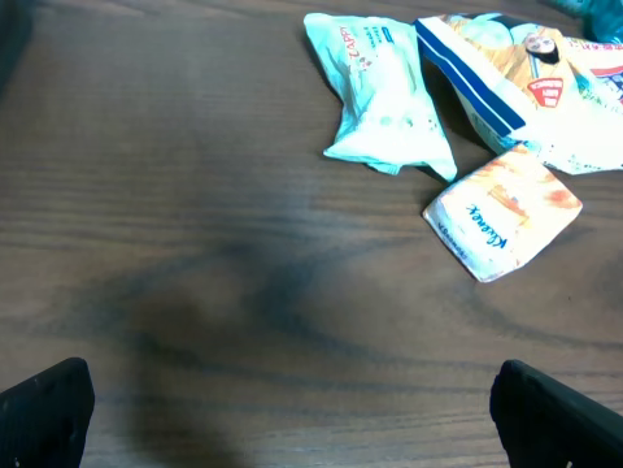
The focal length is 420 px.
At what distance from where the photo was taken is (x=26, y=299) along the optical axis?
203 millimetres

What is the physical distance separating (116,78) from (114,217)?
0.10 meters

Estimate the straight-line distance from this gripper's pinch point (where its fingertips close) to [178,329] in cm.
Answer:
13.1

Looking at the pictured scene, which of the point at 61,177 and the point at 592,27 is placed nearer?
the point at 61,177

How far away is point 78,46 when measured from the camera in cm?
27.2

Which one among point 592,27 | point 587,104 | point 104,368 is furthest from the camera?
point 592,27

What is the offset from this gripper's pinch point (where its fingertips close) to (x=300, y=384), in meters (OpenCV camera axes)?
(0.000, 0.041, 0.114)

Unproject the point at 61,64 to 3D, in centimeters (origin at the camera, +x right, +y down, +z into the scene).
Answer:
(-16.3, -11.0, 26.4)

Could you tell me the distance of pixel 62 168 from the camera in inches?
9.24

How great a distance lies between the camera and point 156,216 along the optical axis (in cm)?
23.2

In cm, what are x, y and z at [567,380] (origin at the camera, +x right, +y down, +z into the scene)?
(13.9, 7.9, 23.5)

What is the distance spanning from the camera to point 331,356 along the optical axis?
21.7cm

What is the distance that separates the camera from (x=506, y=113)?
0.26 m

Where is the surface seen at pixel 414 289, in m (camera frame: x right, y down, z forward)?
(0.058, 0.031, 0.241)

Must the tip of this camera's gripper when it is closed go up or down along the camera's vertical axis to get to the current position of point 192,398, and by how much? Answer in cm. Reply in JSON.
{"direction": "down", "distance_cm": 4.5}

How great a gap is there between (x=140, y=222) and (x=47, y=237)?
0.05 metres

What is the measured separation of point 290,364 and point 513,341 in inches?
4.94

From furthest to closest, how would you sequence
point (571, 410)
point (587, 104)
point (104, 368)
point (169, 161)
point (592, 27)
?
point (592, 27), point (587, 104), point (169, 161), point (104, 368), point (571, 410)

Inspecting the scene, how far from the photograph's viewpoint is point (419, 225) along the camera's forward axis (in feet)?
0.84

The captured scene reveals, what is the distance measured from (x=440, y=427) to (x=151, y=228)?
18.3cm

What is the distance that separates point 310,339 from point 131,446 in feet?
0.32

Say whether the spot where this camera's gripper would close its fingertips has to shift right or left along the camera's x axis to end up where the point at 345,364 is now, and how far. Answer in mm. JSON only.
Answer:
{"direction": "right", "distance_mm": 24}

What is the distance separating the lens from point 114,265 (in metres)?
0.22

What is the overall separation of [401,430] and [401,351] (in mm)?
38

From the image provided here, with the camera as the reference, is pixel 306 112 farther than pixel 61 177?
Yes

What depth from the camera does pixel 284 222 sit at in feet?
0.80

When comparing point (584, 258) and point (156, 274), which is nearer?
point (156, 274)
